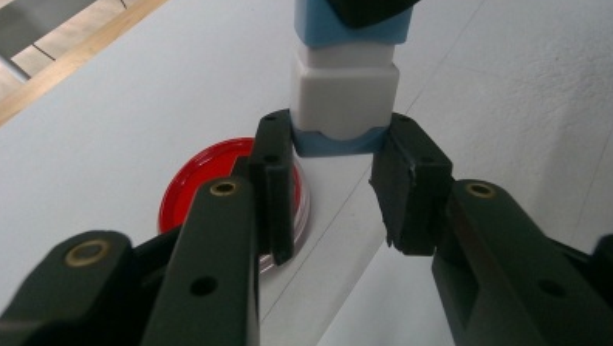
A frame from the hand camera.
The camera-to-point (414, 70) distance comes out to 21.3 cm.
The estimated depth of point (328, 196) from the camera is 17.6 cm.
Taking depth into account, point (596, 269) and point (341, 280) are 10.0 cm apart.
